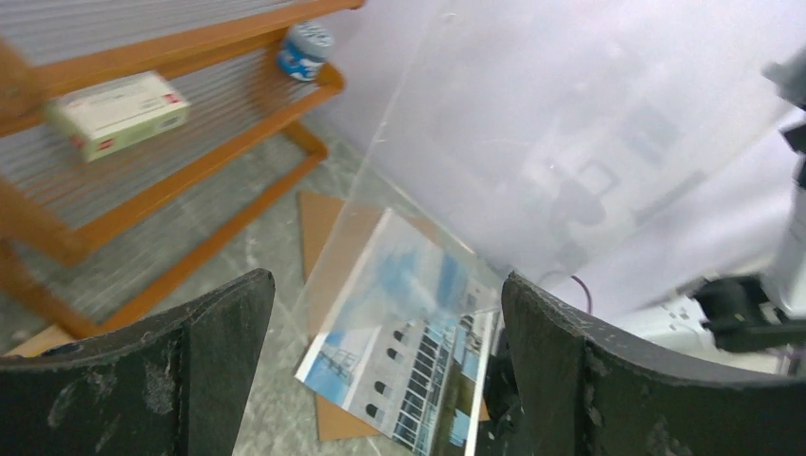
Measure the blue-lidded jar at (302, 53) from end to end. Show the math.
Actual size ≈ 8.8 cm
Opposite edges: (291, 76), (318, 23)
Size in the image = √((318 − 291)² + (76 − 23)²) = 59 px
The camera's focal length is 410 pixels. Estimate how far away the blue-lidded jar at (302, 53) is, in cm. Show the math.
Distance = focal length × actual size / size in the image = 410 × 8.8 / 59 = 61.2 cm
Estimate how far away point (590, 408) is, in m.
0.078
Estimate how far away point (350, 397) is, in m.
0.561
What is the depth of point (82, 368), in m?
0.062
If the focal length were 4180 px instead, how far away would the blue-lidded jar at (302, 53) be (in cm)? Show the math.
Distance = focal length × actual size / size in the image = 4180 × 8.8 / 59 = 623.5 cm
